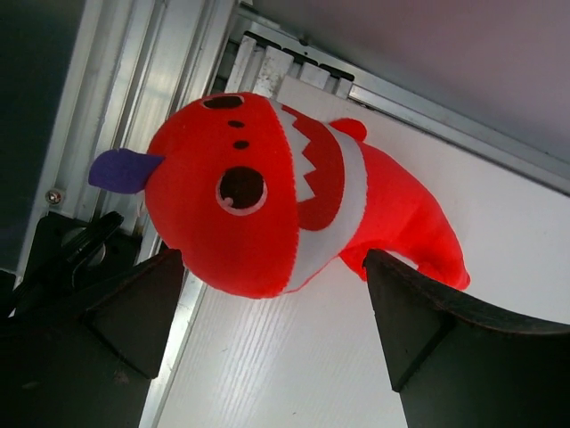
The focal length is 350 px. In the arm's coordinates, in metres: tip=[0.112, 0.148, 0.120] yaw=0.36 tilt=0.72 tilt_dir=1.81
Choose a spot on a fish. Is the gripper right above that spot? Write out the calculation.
Fish: at (264, 192)
Where the gripper would land: (271, 248)
Gap right in the image: about -0.003 m
Gap up in the image: about 0.026 m
Image right, in the arm's axes = (cos(yaw), sin(yaw)) = (cos(0.36), sin(0.36)) = (0.936, 0.352)
Image up, in the arm's axes = (-sin(yaw), cos(yaw)) = (-0.352, 0.936)
Move = gap right * image right + gap up * image up = -0.003 * (0.936, 0.352) + 0.026 * (-0.352, 0.936) = (-0.012, 0.023) m
Goal = tip + move = (0.112, 0.148) + (-0.012, 0.023) = (0.100, 0.171) m
Length of the move = sqrt((-0.012)^2 + 0.023^2) = 0.026 m
Lined up (within 0.02 m)? 0.026 >= 0.02, so no
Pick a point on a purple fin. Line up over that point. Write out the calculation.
Purple fin: at (123, 169)
Where the gripper would land: (271, 248)
Gap right in the image: about -0.071 m
Gap up in the image: about 0.036 m
Image right, in the arm's axes = (cos(yaw), sin(yaw)) = (cos(0.36), sin(0.36)) = (0.936, 0.352)
Image up, in the arm's axes = (-sin(yaw), cos(yaw)) = (-0.352, 0.936)
Move = gap right * image right + gap up * image up = -0.071 * (0.936, 0.352) + 0.036 * (-0.352, 0.936) = (-0.079, 0.009) m
Goal = tip + move = (0.112, 0.148) + (-0.079, 0.009) = (0.033, 0.157) m
Length of the move = sqrt((-0.079)^2 + 0.009^2) = 0.080 m
Lined up before the move (within 0.02 m)? 0.080 >= 0.02, so no
